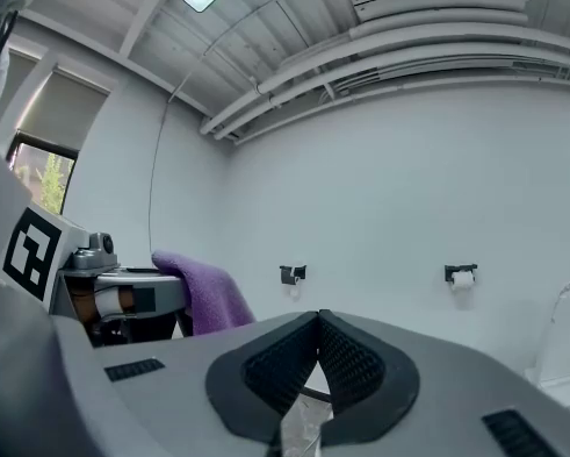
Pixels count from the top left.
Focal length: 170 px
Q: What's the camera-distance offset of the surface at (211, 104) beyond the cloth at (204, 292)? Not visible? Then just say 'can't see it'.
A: 1.56 metres.
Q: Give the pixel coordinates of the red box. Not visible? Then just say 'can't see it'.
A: can't see it
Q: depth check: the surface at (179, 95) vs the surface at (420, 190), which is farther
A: The surface at (179, 95).
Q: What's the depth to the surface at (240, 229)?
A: 1.79 metres.
